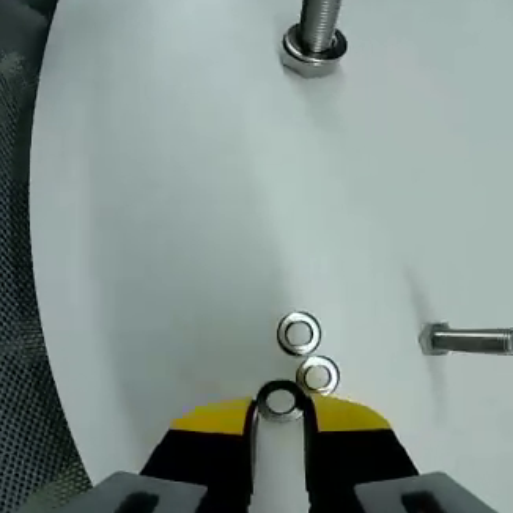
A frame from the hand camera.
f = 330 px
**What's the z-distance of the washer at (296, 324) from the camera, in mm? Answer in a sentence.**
The washer at (296, 324) lies at roughly 145 millimetres from the camera.

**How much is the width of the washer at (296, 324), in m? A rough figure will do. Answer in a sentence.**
Edge to edge, the washer at (296, 324) spans 0.02 metres.

